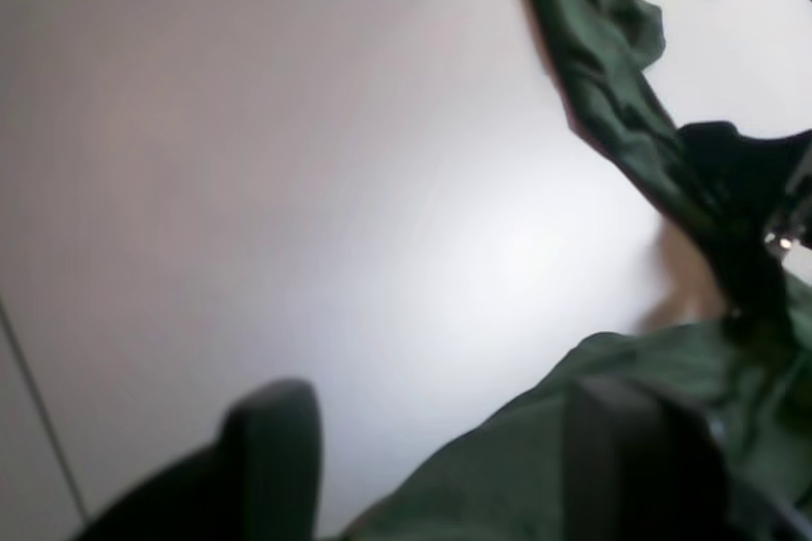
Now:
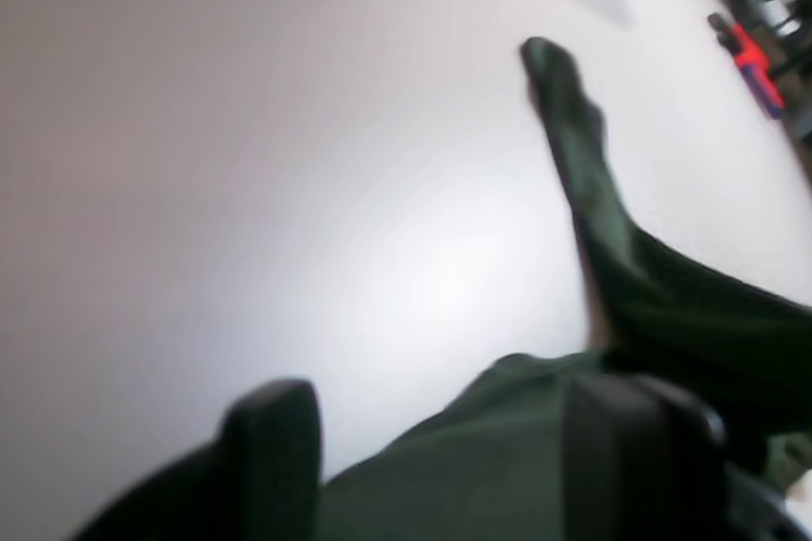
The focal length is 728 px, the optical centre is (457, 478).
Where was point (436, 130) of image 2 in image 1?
[527, 123]
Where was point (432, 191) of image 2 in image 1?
[524, 183]
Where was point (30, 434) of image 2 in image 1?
[209, 410]
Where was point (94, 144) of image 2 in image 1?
[243, 165]
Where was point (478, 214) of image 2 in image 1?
[567, 201]
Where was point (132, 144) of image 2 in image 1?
[273, 162]
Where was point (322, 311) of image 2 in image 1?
[430, 300]
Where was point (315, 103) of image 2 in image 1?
[420, 109]
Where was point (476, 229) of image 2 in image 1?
[565, 215]
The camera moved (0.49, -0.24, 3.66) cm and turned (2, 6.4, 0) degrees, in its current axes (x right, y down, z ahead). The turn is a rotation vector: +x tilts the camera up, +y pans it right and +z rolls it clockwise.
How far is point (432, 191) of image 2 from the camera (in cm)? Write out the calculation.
Same point in image 1: (524, 183)
Lens distortion: small
Without the rotation = (524, 183) rotated by (-2, -6.4, 0) degrees = (442, 213)
Parallax in y = 213 - 191 = 22 px
Pixels from centre = 213 - 478 = -265 px
Depth = (focal length × move down - pixels from centre × move ahead) / parallax = (728 × (-0.24) - (-265) × 3.66) / 22 = (-174.72 - (-969.9)) / 22 = 795.18 / 22 = 36.1 cm
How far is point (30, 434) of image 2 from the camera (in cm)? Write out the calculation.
Same point in image 1: (209, 410)
Lens distortion: small
Without the rotation = (209, 410) rotated by (-2, -6.4, 0) degrees = (115, 433)
Parallax in x = 115 - 30 = 85 px
Pixels from centre = 115 - 457 = -342 px
Depth = (focal length × move right - pixels from centre × move ahead) / parallax = (728 × 0.49 - (-342) × 3.66) / 85 = (356.72 - (-1251.72)) / 85 = 1608.44 / 85 = 18.9 cm
